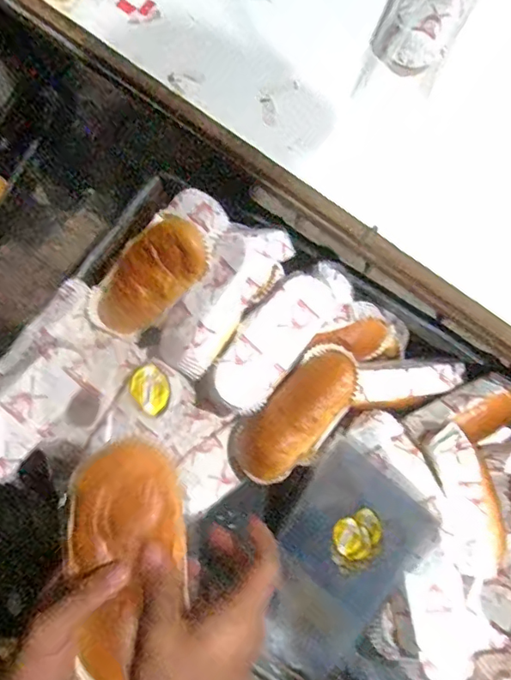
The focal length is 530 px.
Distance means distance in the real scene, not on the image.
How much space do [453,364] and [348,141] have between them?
0.25 m

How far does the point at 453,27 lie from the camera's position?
0.55m

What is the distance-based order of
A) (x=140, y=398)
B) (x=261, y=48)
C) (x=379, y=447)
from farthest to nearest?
(x=261, y=48)
(x=379, y=447)
(x=140, y=398)

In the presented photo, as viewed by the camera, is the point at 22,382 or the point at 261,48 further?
the point at 261,48

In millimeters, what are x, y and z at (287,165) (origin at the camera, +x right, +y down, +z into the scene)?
(32, -176, 548)

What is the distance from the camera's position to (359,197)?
0.53m

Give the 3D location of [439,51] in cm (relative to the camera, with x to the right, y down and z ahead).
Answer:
(18.1, -28.3, 54.2)

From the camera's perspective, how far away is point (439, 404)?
0.51 metres

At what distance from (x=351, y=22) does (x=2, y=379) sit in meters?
0.52

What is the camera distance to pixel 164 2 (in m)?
0.59

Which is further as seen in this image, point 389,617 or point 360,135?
point 360,135

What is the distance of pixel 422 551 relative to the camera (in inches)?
16.95

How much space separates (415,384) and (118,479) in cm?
31.7

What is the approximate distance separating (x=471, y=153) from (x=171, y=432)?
40.7cm

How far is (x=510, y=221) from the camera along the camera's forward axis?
1.695 feet

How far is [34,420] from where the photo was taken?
18.93 inches

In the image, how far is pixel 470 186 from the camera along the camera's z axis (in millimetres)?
527

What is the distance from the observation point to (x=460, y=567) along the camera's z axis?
1.538ft

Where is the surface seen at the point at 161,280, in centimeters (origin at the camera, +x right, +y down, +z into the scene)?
(-9.0, -5.5, 50.4)

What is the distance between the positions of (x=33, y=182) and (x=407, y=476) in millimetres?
650

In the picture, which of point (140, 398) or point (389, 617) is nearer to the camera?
point (140, 398)

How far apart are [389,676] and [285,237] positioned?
1.491ft

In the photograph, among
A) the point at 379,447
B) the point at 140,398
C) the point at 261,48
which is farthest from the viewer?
the point at 261,48
